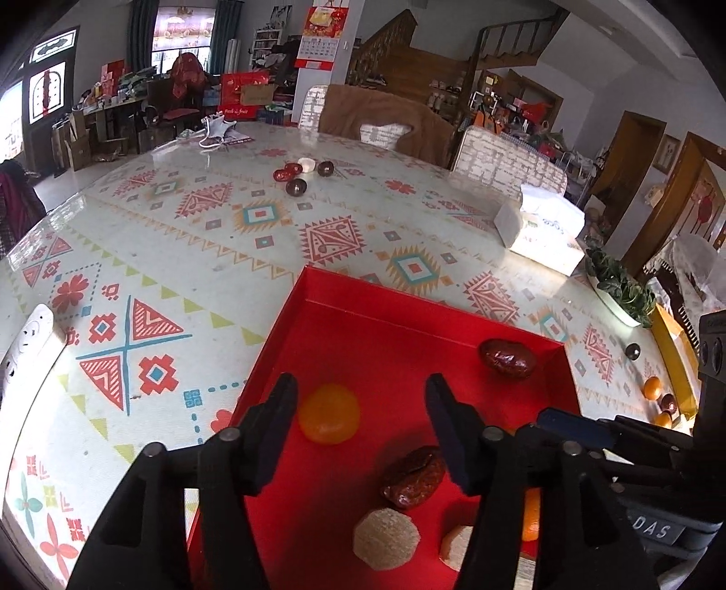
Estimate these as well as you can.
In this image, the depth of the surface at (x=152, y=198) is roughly 11 in.
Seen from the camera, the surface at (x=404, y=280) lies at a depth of 10 in.
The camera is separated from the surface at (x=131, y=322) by 7 in.
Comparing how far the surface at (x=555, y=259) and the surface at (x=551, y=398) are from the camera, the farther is the surface at (x=555, y=259).
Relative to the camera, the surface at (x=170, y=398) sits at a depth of 6 in.
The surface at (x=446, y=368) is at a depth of 8 in.
